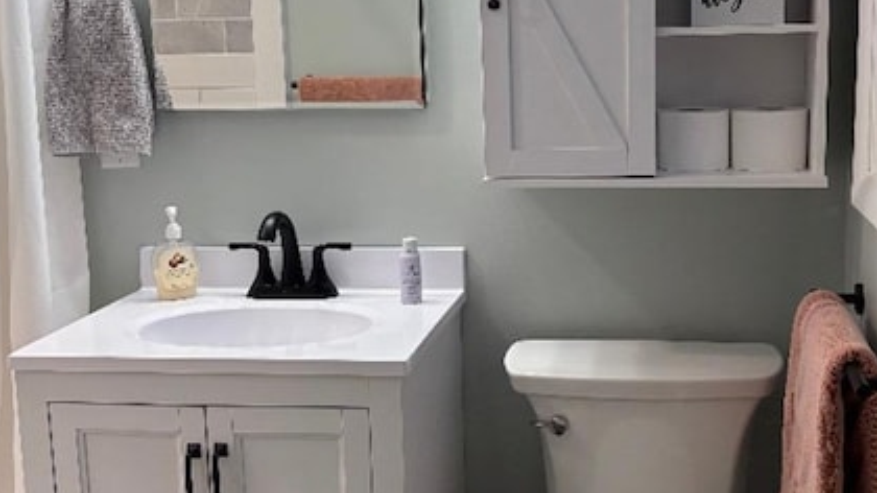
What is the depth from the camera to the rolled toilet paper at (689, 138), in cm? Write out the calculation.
Edge pixels: (656, 141), (730, 141)
True size across the view ≈ 12.6 cm
Size in the image = 730 − 656 = 74 px
Focal length ≈ 1220 px
Depth = focal length × true size / size in the image = 1220 × 12.6 / 74 = 207.7 cm
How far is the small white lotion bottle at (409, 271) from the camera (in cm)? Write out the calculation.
Edge pixels: (410, 237), (411, 305)
True size across the view ≈ 12.7 cm
Size in the image = √((411 − 410)² + (305 − 237)²) = 68 px
Depth = focal length × true size / size in the image = 1220 × 12.7 / 68 = 227.9 cm
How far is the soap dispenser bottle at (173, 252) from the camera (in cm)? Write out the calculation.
Edge pixels: (174, 206), (174, 301)
True size across the view ≈ 18.6 cm
Size in the image = 301 − 206 = 95 px
Depth = focal length × true size / size in the image = 1220 × 18.6 / 95 = 238.9 cm
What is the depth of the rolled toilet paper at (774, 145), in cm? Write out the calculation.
Edge pixels: (730, 141), (808, 141)
True size across the view ≈ 13.3 cm
Size in the image = 808 − 730 = 78 px
Depth = focal length × true size / size in the image = 1220 × 13.3 / 78 = 208.0 cm
